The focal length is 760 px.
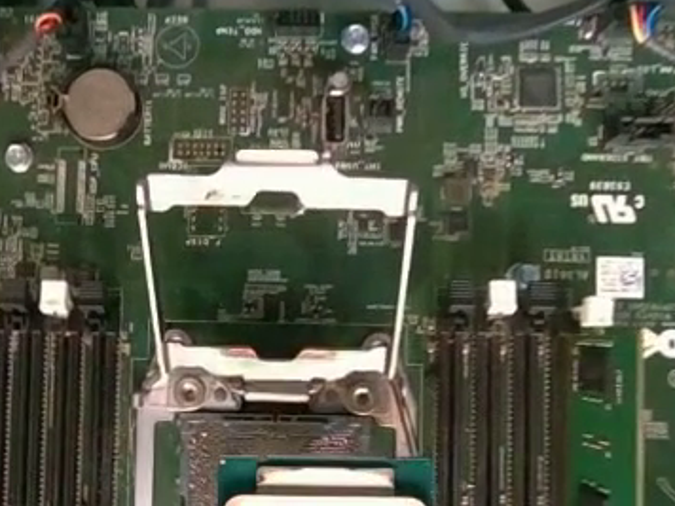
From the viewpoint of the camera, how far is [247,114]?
0.694 ft

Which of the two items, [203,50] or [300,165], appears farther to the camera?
[203,50]

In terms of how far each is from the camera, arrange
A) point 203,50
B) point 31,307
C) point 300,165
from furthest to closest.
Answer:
point 203,50
point 31,307
point 300,165

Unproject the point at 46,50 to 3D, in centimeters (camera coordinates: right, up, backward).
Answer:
(-8.3, 5.8, -21.1)

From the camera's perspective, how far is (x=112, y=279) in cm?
20.5

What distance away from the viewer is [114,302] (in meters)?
0.204

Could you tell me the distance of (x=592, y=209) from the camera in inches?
8.45

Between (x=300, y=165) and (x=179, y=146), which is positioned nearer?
(x=300, y=165)

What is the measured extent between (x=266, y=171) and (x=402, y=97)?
6.8 cm

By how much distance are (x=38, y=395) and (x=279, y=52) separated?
117 mm

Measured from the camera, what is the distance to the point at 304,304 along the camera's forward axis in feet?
0.680

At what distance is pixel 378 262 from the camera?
0.688 feet

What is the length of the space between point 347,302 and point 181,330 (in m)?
0.046

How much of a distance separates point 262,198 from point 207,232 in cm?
1.8

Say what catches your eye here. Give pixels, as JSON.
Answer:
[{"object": "cpu cover", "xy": [277, 190]}]

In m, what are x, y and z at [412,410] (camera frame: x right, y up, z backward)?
(0.020, -0.043, -0.205)

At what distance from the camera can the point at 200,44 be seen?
0.213 meters

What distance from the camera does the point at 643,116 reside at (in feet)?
0.715
